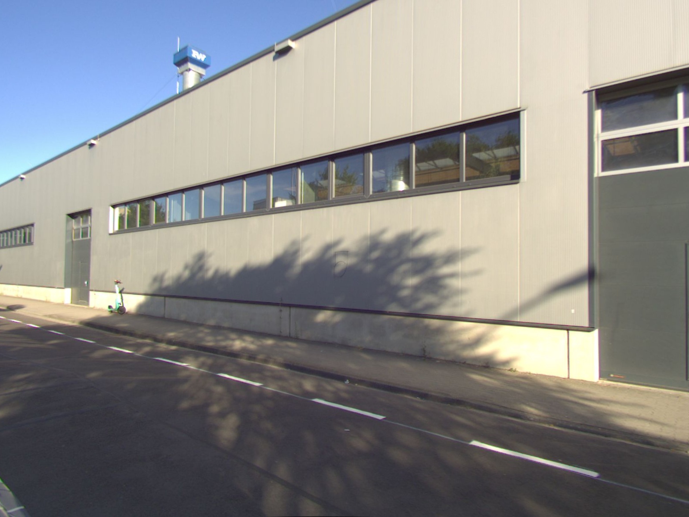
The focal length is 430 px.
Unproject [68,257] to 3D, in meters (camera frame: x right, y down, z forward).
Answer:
(-13.46, -0.02, 20.27)

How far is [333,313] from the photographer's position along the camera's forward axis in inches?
377

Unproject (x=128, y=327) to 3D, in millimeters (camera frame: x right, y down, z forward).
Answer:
(-6027, 1858, 11654)

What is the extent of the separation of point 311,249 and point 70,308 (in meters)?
12.1

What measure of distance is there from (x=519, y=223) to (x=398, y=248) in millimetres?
2282

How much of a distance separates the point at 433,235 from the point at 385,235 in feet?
3.49

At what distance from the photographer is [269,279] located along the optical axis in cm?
1090

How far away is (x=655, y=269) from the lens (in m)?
6.32

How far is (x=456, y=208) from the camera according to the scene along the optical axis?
310 inches

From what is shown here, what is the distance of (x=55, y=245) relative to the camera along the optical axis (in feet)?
68.8

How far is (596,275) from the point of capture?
654cm

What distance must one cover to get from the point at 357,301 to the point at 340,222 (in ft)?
5.75

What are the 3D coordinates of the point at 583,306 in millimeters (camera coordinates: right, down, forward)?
(3536, 697, 6581)

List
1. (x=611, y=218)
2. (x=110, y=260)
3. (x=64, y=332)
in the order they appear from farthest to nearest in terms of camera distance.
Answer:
(x=110, y=260) → (x=64, y=332) → (x=611, y=218)

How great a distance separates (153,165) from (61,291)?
1010 cm

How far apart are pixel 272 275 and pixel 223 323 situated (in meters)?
2.45

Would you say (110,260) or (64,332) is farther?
(110,260)

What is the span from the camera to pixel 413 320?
27.5ft

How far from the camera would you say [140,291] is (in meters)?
15.1

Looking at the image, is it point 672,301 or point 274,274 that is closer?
point 672,301

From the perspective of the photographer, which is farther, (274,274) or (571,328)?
(274,274)

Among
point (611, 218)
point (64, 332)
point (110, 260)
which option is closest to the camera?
point (611, 218)

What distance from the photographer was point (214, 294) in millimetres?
12354
